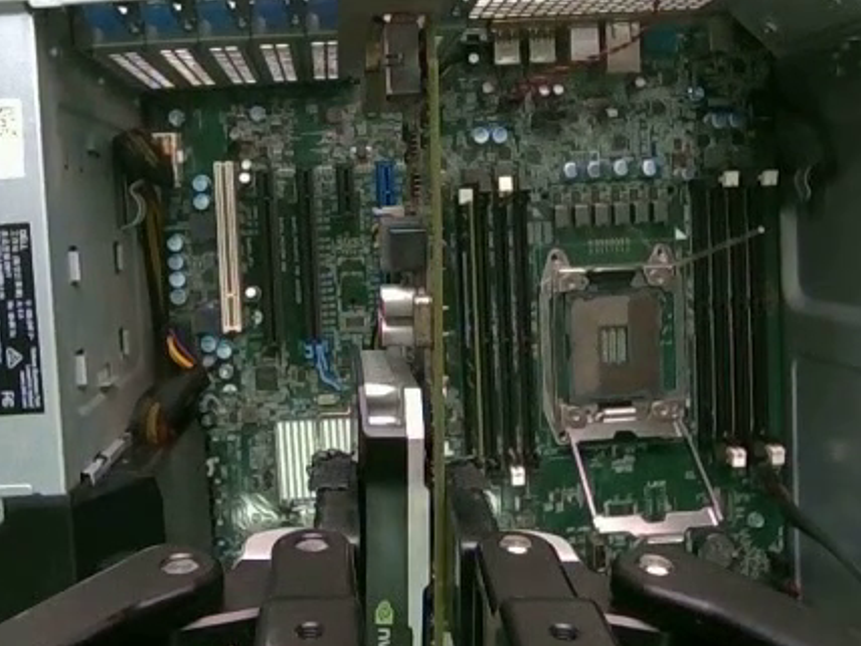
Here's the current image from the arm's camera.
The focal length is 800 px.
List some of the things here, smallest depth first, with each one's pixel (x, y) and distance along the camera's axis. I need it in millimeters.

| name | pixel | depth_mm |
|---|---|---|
| black ram slot | [268, 266] | 411 |
| black ram slot | [306, 198] | 411 |
| black ram slot | [522, 234] | 412 |
| green motherboard | [610, 206] | 414 |
| black ram slot | [761, 210] | 414 |
| black ram slot | [481, 345] | 414 |
| black ram slot | [471, 391] | 415 |
| black ram slot | [507, 433] | 416 |
| metal cpu socket | [614, 339] | 416 |
| black ram slot | [709, 431] | 417 |
| black ram slot | [743, 347] | 417 |
| black ram slot | [723, 333] | 417 |

